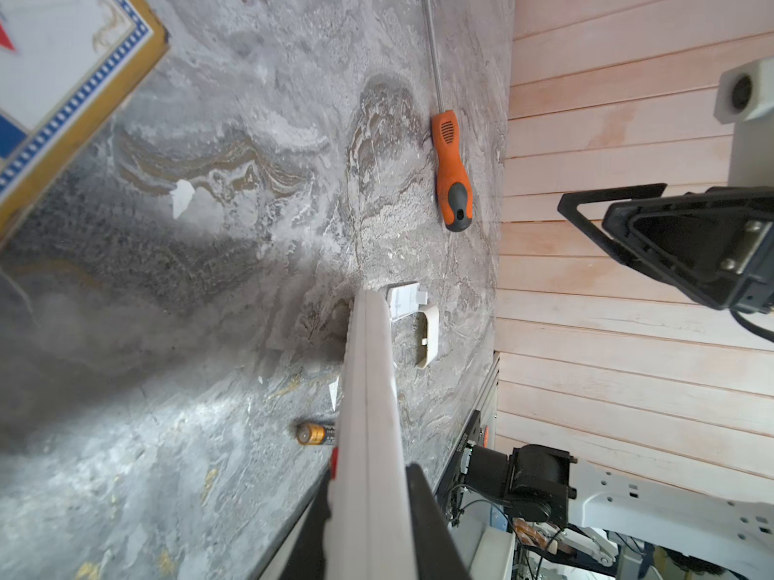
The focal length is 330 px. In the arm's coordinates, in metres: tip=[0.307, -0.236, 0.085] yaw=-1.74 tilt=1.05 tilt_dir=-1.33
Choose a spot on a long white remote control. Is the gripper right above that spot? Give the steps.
Long white remote control: at (368, 392)
Where the gripper would land: (214, 423)
Error right in the picture ≈ 0.008 m
Error up in the picture ≈ 0.024 m
Picture right, in the arm's axes = (cos(yaw), sin(yaw)) = (cos(-1.74), sin(-1.74)) = (-0.168, -0.986)
Picture up, in the arm's axes = (-sin(yaw), cos(yaw)) = (0.986, -0.168)
Move = error right · picture right + error up · picture up = 0.008 · (-0.168, -0.986) + 0.024 · (0.986, -0.168) = (0.022, -0.012) m
Target = tip + move = (0.307, -0.236) + (0.022, -0.012) = (0.329, -0.248) m
Distance to move = √(0.022² + (-0.012)²) = 0.025 m
Lined up (within 0.02 m)? 0.025 ≥ 0.02, so no
